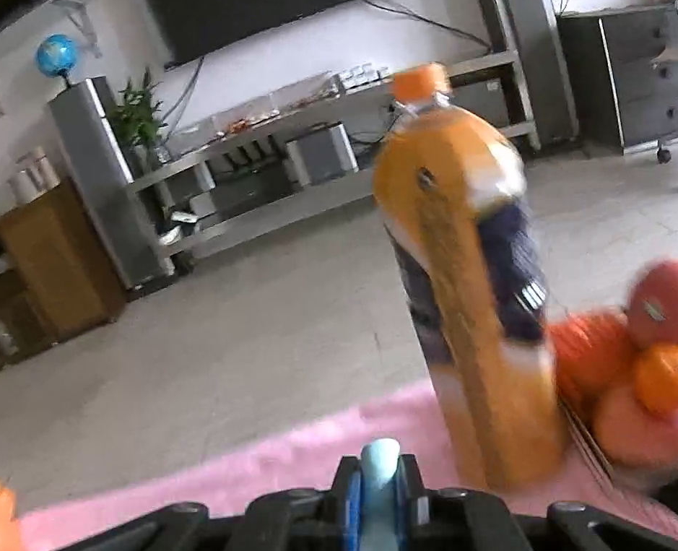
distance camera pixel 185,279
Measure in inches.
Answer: Roughly 90.8 inches.
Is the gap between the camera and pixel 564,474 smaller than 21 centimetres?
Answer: No.
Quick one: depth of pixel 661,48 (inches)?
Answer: 68.2 inches.
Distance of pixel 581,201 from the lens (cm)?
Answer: Depth: 168.5 centimetres.
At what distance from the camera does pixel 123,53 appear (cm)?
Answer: I'd say 208.4 centimetres.
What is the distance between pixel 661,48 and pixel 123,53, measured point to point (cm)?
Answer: Straight line: 222.2 centimetres.
